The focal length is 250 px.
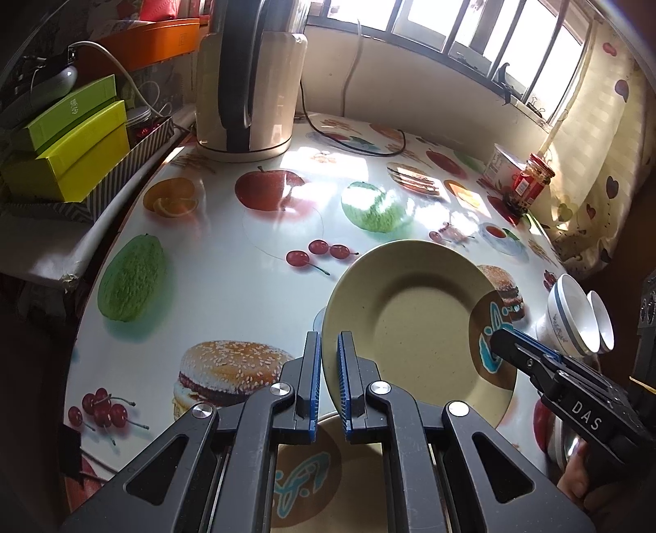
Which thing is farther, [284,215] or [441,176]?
[441,176]

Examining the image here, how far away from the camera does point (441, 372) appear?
139mm

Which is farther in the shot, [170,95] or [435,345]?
[170,95]

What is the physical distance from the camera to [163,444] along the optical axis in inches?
1.88

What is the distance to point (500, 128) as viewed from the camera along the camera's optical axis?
1.563 feet

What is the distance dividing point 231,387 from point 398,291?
5.15 inches

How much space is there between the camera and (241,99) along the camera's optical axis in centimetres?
18.1

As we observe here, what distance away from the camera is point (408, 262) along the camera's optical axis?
16.3 cm

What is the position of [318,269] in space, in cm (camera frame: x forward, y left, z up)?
(22.4, 0.7, 0.5)

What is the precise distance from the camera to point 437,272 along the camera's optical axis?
167 mm

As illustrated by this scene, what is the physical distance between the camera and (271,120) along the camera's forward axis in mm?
267

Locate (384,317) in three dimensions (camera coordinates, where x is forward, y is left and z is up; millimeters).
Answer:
(148, -35, -26)

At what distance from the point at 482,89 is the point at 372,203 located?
50.5cm

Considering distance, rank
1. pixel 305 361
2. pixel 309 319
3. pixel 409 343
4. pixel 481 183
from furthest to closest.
pixel 481 183
pixel 309 319
pixel 409 343
pixel 305 361

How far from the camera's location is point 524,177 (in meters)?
0.35

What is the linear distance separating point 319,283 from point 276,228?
0.07m

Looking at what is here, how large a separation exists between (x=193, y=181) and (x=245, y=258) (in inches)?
5.45

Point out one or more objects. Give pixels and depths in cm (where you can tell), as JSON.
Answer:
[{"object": "red-labelled jar", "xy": [531, 183], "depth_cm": 34.3}, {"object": "cream kettle", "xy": [250, 78]}, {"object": "white tub", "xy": [502, 166], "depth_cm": 40.9}]
